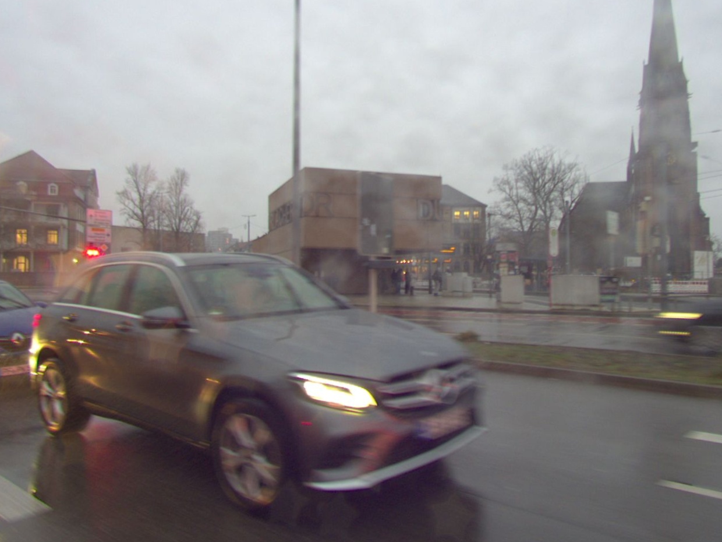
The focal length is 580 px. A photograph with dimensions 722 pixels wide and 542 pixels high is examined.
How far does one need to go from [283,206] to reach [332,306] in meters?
35.9

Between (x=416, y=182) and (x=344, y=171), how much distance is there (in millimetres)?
4767

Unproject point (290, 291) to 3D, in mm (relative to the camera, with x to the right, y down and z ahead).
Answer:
(-573, 161, 4797)

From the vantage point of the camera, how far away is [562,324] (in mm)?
21583

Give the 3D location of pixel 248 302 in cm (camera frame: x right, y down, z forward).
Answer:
(-105, 29, 550)

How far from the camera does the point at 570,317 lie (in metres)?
21.5

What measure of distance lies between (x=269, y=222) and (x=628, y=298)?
30.6 metres

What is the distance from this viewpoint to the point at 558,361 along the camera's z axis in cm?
856

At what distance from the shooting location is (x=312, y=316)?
437 cm

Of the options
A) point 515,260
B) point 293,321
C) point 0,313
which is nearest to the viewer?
point 293,321

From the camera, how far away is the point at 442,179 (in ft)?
123

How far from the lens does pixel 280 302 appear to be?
564 centimetres

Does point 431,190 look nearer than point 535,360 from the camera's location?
No

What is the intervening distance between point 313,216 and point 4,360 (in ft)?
90.1

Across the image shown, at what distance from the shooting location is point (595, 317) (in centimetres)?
1869

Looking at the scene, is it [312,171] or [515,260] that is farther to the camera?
[312,171]

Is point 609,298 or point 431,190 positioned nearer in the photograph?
point 609,298

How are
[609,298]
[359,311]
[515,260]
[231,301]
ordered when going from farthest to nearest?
[515,260] > [609,298] > [231,301] > [359,311]

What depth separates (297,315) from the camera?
14.2ft

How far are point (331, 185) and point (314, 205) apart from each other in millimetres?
1599

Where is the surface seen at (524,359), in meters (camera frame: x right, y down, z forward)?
(2.52, 1.32, 8.89)

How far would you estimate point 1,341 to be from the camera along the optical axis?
7.58 meters

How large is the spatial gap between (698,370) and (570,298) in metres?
14.1
